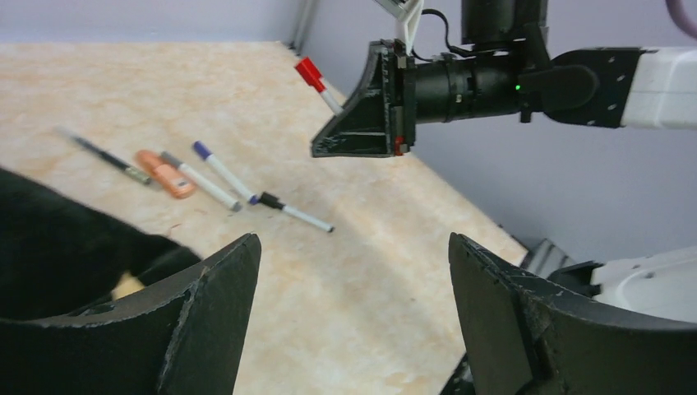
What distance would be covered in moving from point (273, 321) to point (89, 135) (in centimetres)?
32.3

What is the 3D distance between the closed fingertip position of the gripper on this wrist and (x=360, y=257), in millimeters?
321

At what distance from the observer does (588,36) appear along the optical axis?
54.3 cm

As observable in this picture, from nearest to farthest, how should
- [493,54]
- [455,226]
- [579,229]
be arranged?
1. [493,54]
2. [455,226]
3. [579,229]

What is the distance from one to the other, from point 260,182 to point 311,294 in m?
0.18

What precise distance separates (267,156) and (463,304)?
17.62 inches

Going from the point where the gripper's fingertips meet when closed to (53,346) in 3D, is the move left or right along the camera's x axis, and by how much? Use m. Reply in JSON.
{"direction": "left", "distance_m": 0.041}

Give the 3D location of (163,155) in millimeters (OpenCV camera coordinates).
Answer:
(-240, -53, 443)

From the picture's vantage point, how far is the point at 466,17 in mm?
312

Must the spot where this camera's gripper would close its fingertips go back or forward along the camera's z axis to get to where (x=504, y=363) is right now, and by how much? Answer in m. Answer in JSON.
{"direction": "back", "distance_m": 0.055}

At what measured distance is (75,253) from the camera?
0.22m

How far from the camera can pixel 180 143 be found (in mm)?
480

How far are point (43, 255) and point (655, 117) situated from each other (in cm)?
42.0

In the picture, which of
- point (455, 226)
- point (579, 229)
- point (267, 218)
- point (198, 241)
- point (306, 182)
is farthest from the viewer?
point (579, 229)

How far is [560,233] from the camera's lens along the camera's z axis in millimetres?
663

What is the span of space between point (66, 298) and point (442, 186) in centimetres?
57.0

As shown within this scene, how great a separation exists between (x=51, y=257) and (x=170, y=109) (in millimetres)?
362

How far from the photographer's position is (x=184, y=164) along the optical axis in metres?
0.45

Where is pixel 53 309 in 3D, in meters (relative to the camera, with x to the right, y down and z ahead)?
(-0.189, 0.070, 0.220)

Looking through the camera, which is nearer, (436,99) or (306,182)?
(436,99)

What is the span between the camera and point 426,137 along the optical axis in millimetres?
777

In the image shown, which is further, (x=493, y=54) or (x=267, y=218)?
(x=267, y=218)

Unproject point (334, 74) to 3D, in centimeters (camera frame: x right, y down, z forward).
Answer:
(-4.9, -30.0, 86.7)

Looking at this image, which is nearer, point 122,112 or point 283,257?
point 283,257

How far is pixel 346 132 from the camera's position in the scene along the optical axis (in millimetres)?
343

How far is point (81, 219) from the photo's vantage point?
0.23m

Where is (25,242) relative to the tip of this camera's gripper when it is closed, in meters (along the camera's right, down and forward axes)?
(-0.187, 0.006, 0.051)
